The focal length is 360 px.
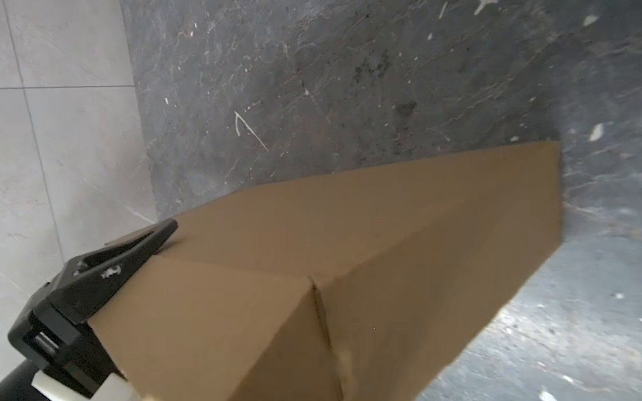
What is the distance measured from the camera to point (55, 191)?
596mm

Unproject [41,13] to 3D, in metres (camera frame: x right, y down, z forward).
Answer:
(-0.499, -0.315, 0.579)

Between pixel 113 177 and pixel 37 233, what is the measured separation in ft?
0.56

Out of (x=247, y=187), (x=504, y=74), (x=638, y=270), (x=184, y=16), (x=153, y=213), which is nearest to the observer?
(x=638, y=270)

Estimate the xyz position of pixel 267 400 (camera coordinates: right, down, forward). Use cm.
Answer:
(-1.3, 4.3, 7.7)

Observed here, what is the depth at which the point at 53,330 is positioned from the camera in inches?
6.33

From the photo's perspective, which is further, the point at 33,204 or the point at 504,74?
the point at 33,204

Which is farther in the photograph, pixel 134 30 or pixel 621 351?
pixel 134 30

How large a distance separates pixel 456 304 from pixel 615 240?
0.10 metres

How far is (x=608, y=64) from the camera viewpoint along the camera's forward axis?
7.21 inches

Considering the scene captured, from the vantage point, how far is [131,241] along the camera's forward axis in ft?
0.68

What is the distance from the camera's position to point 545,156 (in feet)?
0.61

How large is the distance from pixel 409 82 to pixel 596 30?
3.44 inches

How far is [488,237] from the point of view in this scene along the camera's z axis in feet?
0.48

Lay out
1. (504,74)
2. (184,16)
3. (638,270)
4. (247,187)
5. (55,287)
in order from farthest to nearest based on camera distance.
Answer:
(184,16) > (247,187) > (504,74) > (638,270) > (55,287)

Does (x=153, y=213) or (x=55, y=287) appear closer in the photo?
(x=55, y=287)

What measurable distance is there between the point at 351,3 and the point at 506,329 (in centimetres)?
22.1

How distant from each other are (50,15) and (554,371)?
2.706 feet

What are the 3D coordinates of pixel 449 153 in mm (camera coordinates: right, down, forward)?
(73, -25, 234)

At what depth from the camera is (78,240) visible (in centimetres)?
62.5

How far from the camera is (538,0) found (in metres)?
0.20

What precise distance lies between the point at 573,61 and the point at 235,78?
288mm

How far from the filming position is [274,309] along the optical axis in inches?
3.50
